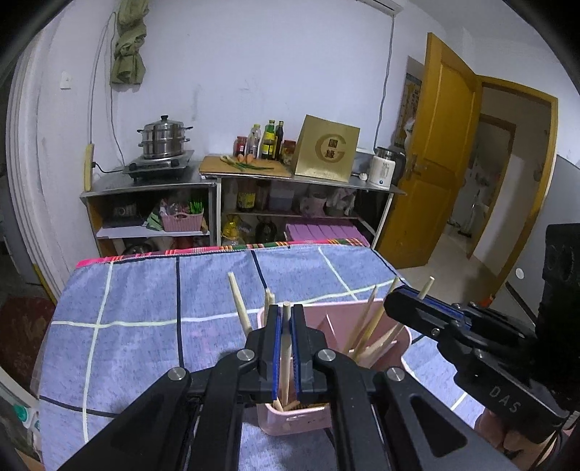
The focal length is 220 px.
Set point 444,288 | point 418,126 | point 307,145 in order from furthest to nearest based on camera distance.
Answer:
1. point 444,288
2. point 418,126
3. point 307,145

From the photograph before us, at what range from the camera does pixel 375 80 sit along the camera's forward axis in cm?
116.5

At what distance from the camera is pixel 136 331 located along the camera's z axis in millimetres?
277

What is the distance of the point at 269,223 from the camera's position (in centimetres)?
154.8

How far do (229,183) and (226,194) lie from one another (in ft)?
0.25

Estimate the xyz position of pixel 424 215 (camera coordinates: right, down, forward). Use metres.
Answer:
(1.093, -0.308, 1.521)

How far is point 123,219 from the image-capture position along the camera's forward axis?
0.98m

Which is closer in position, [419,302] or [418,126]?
[419,302]

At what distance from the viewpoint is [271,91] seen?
1123 mm

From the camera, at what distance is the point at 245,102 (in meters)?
1.13

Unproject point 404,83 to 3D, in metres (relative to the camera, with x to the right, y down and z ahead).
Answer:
(0.919, -1.340, 1.189)

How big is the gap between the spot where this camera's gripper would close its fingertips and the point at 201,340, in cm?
23.2

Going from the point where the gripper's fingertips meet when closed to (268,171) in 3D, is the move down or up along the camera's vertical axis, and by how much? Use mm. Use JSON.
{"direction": "up", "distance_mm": 437}

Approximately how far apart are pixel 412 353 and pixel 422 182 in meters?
1.42

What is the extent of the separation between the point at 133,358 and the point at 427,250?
7.365 feet

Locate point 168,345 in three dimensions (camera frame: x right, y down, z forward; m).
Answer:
(-0.176, 0.136, 0.276)

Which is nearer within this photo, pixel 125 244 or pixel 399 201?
pixel 125 244

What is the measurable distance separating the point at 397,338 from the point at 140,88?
1653 mm

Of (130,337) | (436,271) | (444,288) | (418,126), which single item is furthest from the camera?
(436,271)

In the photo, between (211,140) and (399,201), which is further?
(399,201)

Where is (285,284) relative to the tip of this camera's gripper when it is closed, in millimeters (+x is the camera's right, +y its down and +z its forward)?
(-4, 26, 297)

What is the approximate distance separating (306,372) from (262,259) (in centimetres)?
39.7

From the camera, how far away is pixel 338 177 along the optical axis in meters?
1.11

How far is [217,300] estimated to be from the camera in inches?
14.47

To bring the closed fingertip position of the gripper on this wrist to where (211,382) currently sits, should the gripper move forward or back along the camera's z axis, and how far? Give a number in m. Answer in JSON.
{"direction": "back", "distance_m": 0.066}

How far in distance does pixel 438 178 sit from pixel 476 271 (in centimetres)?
163.7

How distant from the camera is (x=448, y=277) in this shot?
1.86 meters
